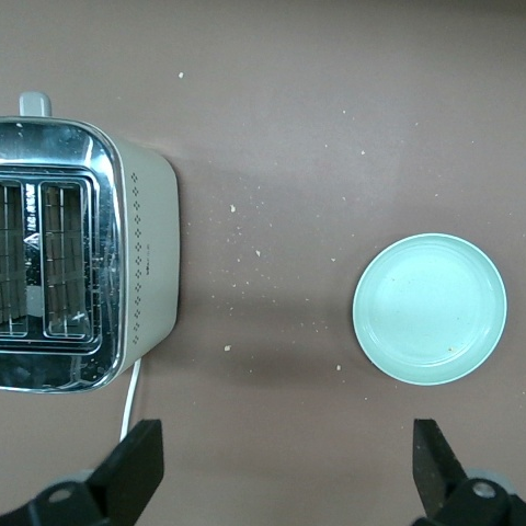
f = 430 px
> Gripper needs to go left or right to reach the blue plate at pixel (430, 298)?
right
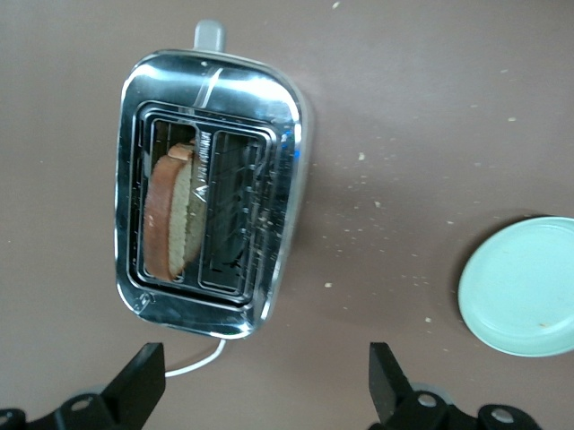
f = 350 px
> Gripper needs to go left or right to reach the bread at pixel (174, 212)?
left
